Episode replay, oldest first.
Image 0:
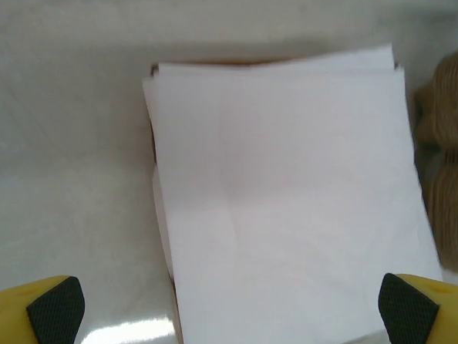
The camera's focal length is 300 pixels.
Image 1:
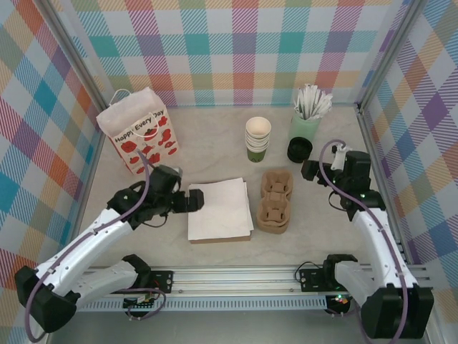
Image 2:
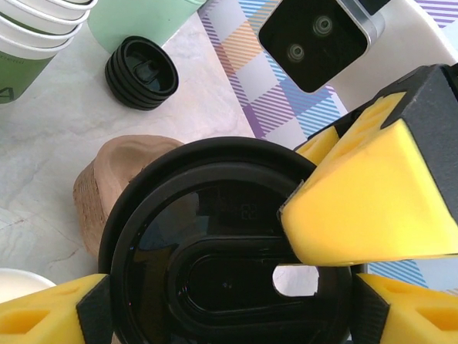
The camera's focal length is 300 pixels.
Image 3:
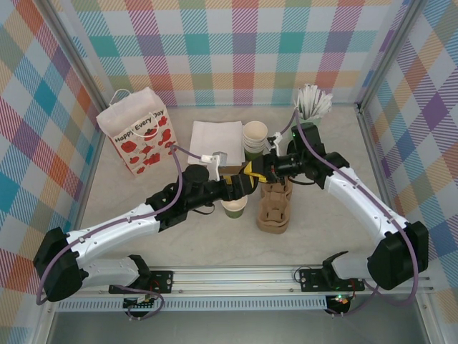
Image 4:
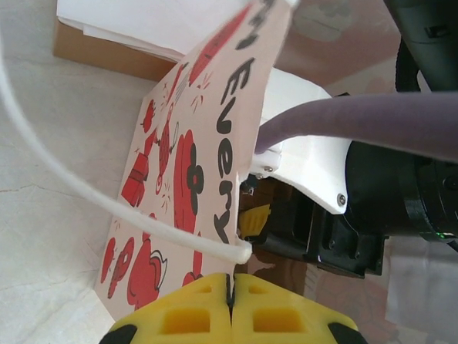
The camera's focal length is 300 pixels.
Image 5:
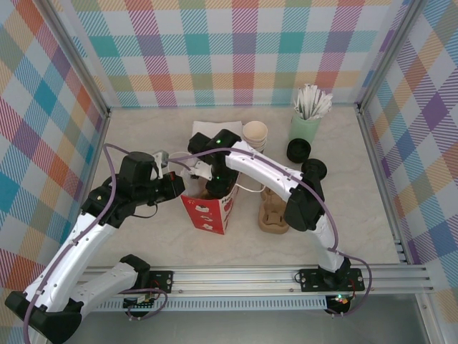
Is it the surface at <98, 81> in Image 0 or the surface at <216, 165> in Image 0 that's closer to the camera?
The surface at <216, 165> in Image 0
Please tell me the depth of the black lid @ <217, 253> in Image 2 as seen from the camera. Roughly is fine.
88 millimeters
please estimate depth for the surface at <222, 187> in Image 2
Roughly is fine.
89 millimeters
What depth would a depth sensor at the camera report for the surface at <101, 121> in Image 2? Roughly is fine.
378 millimeters
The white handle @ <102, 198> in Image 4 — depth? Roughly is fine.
301 millimeters
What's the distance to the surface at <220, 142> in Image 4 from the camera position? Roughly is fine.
103 millimeters
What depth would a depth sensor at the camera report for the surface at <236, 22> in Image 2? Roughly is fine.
738 millimeters
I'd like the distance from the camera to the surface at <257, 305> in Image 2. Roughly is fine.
89 millimeters
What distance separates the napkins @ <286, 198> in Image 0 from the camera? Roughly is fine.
209 millimeters
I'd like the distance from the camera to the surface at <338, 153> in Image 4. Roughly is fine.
147 millimeters
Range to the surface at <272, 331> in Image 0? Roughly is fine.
201 millimeters
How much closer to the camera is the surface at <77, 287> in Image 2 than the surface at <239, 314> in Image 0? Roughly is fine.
118 millimeters
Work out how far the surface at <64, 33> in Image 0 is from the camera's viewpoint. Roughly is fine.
229 millimeters
